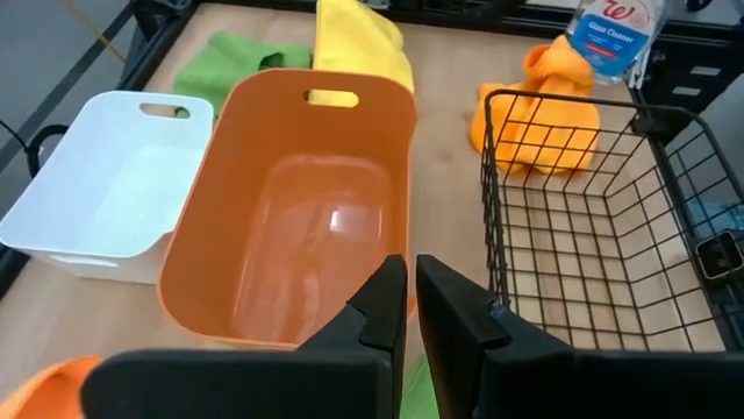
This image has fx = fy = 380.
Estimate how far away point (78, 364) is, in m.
0.304
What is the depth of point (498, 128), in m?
0.485
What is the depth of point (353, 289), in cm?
38.9
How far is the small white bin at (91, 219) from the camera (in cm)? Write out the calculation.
True span ≈ 20.6 cm
Edge pixels: (70, 271), (138, 92)
Span in pixels = √((138 - 70)² + (271 - 92)²) = 191 px
Depth = focal length × true span / span in pixels = 380 × 20.6 / 191 = 41.0 cm
